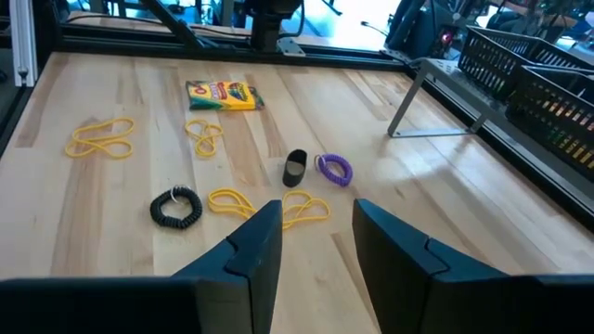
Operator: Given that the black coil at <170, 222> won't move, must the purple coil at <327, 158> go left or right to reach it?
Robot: left
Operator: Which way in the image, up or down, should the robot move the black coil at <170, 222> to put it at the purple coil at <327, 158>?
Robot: up
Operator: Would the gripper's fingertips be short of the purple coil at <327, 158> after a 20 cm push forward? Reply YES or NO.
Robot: YES
